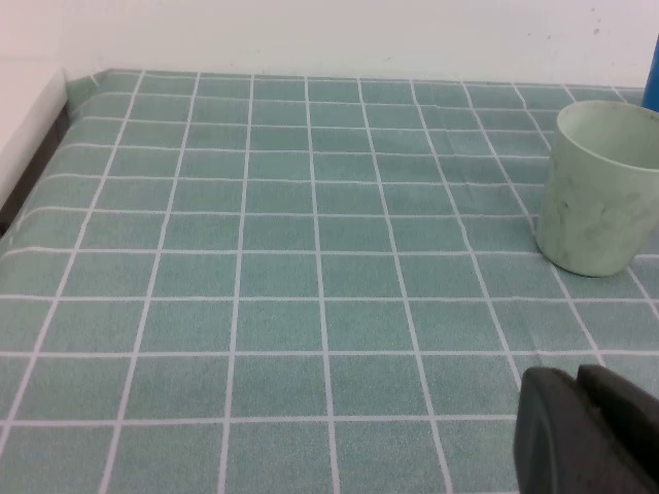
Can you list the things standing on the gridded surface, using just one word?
Cup
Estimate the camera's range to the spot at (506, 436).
~29.5 cm
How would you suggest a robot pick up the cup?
Gently grip its rim or sides.
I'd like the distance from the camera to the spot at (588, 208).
~35.2 cm
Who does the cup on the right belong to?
I can't tell from the photo who owns it.
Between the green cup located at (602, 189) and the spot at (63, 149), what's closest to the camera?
the green cup located at (602, 189)
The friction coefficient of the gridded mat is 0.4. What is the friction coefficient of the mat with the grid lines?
The mat's friction coefficient is 0.4.
